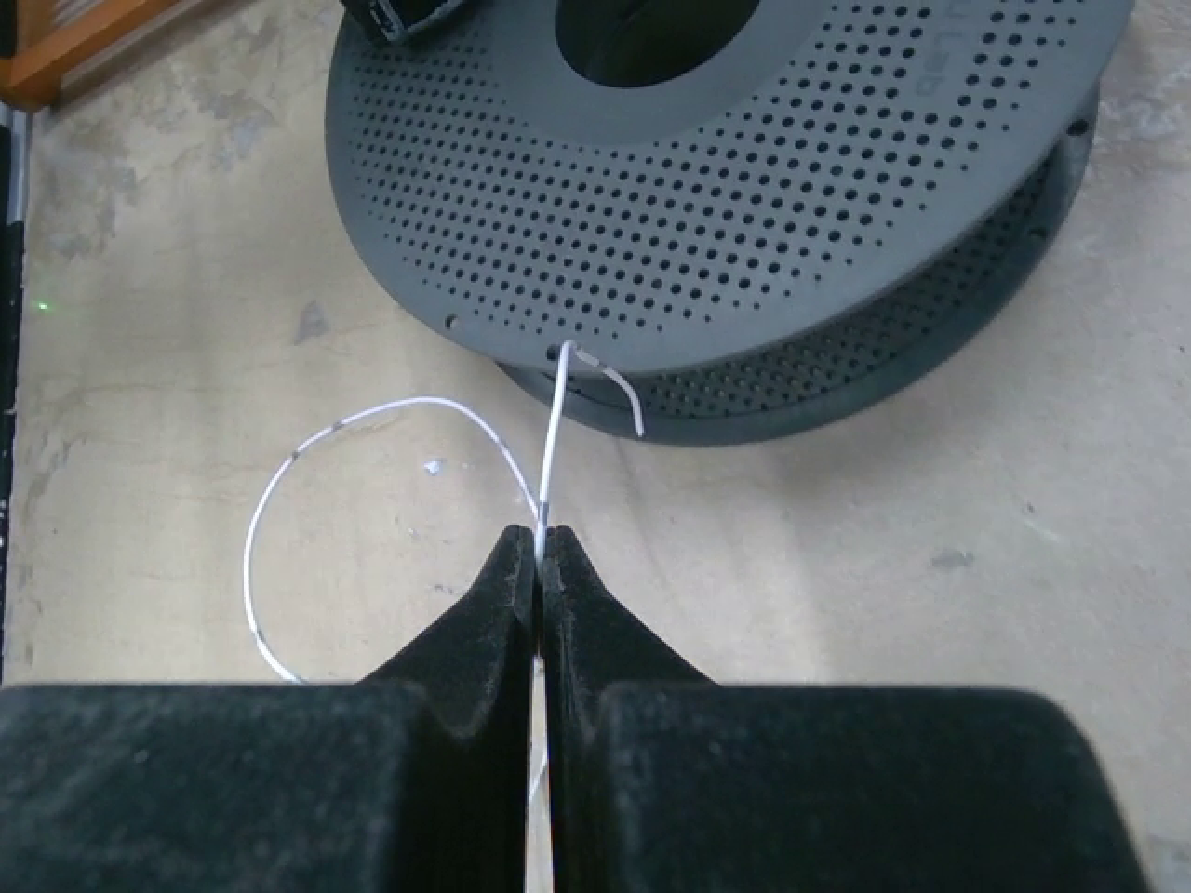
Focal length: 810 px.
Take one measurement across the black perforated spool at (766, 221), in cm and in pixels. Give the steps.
Real size ≈ 18.5 cm
Opposite edges: (345, 221), (1059, 221)
Size in the image = 1059 − 345 = 714 px
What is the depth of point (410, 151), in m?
0.22
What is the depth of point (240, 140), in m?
0.35
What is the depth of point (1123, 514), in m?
0.18
